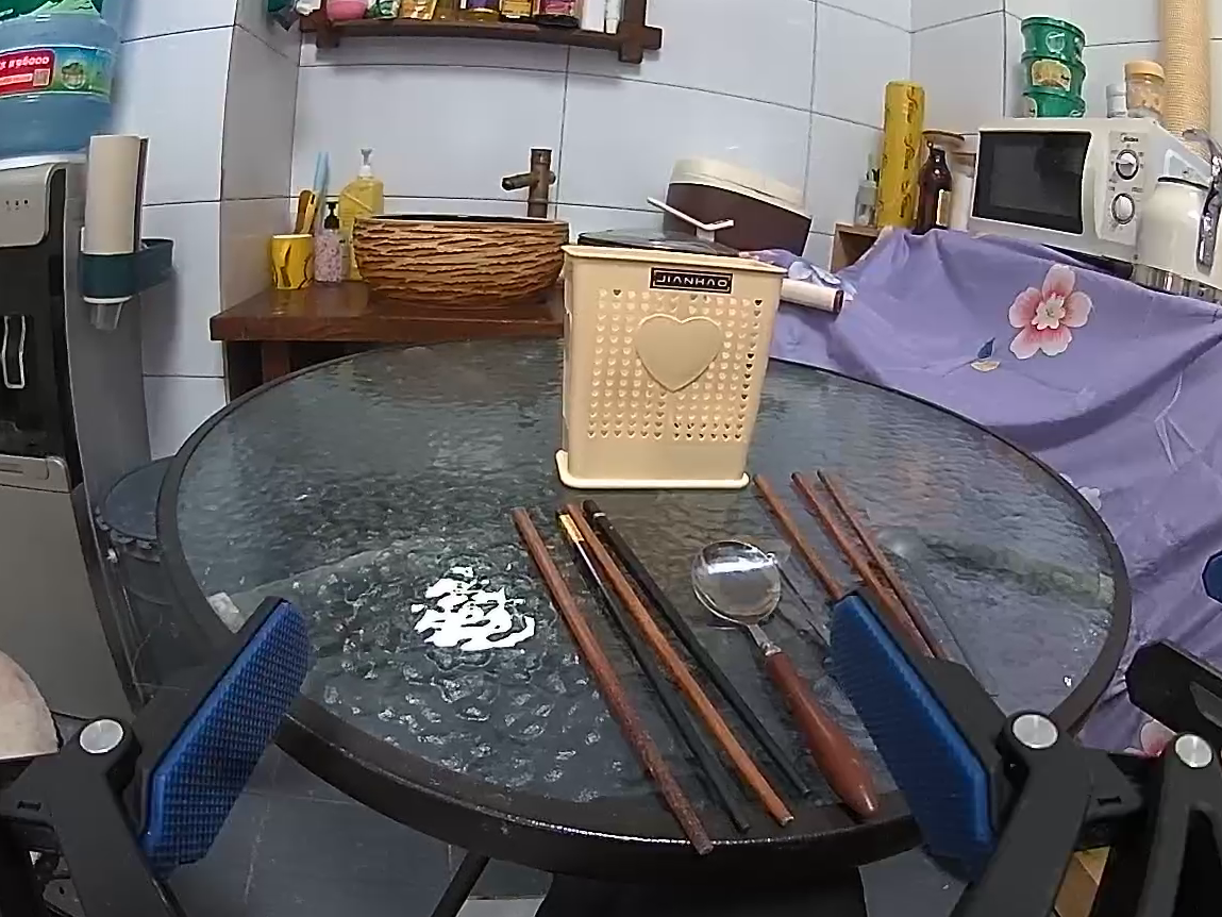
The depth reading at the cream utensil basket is 41 cm.
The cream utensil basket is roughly 13 cm across.
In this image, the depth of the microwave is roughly 83 cm.
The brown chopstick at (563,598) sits 30 cm from the camera.
